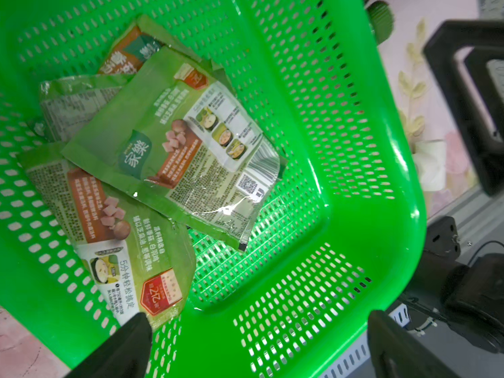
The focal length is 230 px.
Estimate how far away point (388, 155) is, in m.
0.187
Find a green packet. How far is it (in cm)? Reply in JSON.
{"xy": [175, 144], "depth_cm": 17.2}
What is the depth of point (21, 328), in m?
0.199
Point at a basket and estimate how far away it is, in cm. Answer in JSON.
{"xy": [282, 302], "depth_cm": 23.2}
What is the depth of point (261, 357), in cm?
20.3
